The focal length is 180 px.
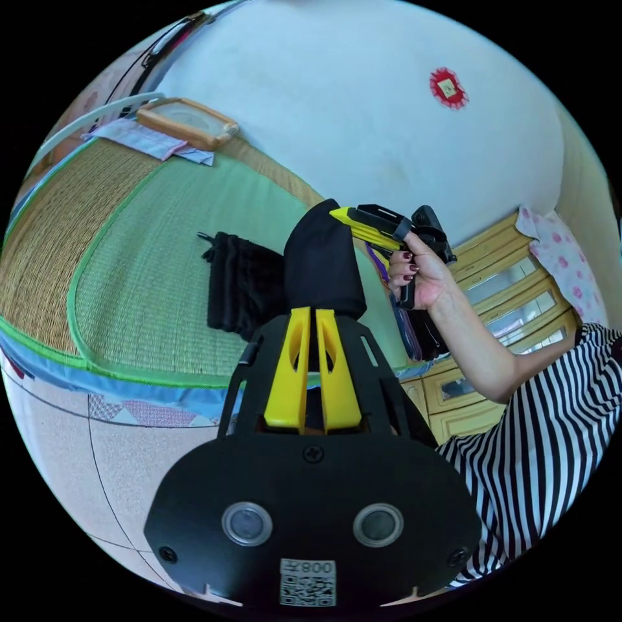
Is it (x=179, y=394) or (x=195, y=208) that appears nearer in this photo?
(x=179, y=394)

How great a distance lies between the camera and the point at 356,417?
0.063 metres

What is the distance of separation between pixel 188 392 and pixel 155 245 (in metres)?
0.342

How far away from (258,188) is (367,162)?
2.995 feet

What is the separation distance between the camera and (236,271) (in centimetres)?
40.3

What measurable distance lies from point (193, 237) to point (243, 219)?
22.5 cm

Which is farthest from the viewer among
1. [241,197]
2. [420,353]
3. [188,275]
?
[420,353]

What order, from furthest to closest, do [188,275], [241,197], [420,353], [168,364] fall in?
[420,353] → [241,197] → [188,275] → [168,364]

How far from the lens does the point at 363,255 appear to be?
1398mm

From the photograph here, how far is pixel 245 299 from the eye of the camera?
1.287ft

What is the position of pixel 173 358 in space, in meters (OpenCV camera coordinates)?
(-0.261, 0.078, 0.277)

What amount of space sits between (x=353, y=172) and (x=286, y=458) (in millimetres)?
1599

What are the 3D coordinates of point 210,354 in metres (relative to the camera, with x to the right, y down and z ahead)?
(-0.211, 0.076, 0.339)

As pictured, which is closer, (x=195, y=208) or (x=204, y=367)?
(x=204, y=367)

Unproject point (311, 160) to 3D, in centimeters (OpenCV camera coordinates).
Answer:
(-1.1, -110.0, 100.5)

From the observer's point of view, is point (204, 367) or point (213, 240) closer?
point (204, 367)

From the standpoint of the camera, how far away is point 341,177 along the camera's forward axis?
3.804ft

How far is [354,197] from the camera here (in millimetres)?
1348

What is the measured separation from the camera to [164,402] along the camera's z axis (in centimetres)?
27.1

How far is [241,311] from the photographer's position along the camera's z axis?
0.375 meters

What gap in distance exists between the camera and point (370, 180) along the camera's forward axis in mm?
1186

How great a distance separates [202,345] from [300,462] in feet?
1.195

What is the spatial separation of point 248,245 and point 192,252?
0.488 ft
